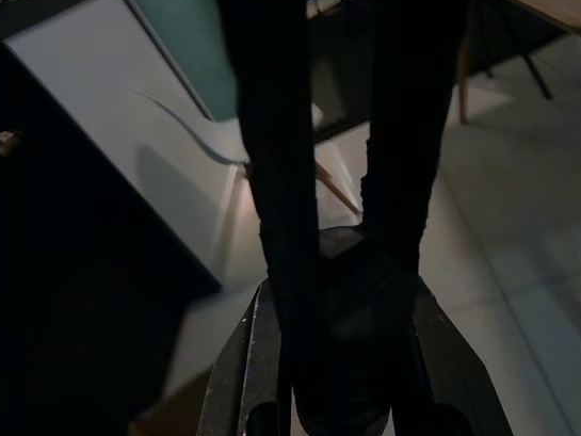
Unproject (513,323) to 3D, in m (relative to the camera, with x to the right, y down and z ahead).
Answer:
(0.490, 0.232, 0.944)

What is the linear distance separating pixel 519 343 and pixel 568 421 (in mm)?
158

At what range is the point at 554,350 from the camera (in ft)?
2.86

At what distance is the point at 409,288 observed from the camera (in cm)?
7.2

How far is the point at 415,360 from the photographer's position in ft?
0.24

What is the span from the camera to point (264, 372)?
71 millimetres

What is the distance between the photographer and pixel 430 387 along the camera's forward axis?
68mm

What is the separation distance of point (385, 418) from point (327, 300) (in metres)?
0.03

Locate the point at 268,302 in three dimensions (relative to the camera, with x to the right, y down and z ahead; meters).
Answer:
(-0.004, 0.016, 0.082)

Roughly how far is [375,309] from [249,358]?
0.02m

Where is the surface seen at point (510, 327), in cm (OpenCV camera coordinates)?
(48.1, 24.1, 94.1)

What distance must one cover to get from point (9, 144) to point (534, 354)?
50.84 inches

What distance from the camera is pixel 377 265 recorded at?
0.07 metres

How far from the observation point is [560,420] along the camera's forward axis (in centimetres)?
81.0

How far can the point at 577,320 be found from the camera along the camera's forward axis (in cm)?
88.2

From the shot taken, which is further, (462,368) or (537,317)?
(537,317)

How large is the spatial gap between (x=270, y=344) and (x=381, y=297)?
0.02 metres

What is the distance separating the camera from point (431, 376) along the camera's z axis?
2.74 inches

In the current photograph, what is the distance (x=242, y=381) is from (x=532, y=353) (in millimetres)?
995
